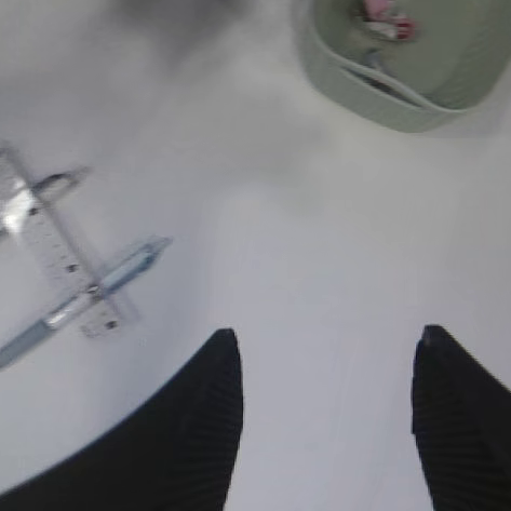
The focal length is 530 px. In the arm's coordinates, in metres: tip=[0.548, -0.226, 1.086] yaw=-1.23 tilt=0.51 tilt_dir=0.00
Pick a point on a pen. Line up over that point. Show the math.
Pen: pixel (142, 259)
Spot straight below the gripper: (247, 285)
Offset right in the picture: about -0.077 m
Offset up in the picture: about 0.020 m
Picture right, in the arm's axes = (cos(yaw), sin(yaw)) = (cos(-1.23), sin(-1.23)) = (0.334, -0.942)
Picture up, in the arm's axes = (-sin(yaw), cos(yaw)) = (0.942, 0.334)
Move = offset right * picture right + offset up * picture up = -0.077 * (0.334, -0.942) + 0.020 * (0.942, 0.334) = (-0.007, 0.079) m
Goal = tip + move = (0.548, -0.226) + (-0.007, 0.079) = (0.541, -0.147) m
Distance to move = sqrt((-0.007)^2 + 0.079^2) = 0.079 m
Already lined up (within 0.02 m)? 0.079 >= 0.02, so no
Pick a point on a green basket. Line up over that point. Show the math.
Green basket: pixel (442, 72)
Spot straight below the gripper: (247, 285)
Offset right in the picture: about 0.173 m
Offset up in the picture: about 0.186 m
Picture right, in the arm's axes = (cos(yaw), sin(yaw)) = (cos(-1.23), sin(-1.23)) = (0.334, -0.942)
Picture up, in the arm's axes = (-sin(yaw), cos(yaw)) = (0.942, 0.334)
Move = offset right * picture right + offset up * picture up = 0.173 * (0.334, -0.942) + 0.186 * (0.942, 0.334) = (0.233, -0.101) m
Goal = tip + move = (0.548, -0.226) + (0.233, -0.101) = (0.781, -0.327) m
Distance to move = sqrt(0.233^2 + (-0.101)^2) = 0.254 m
Already lined up (within 0.02 m)? 0.254 >= 0.02, so no
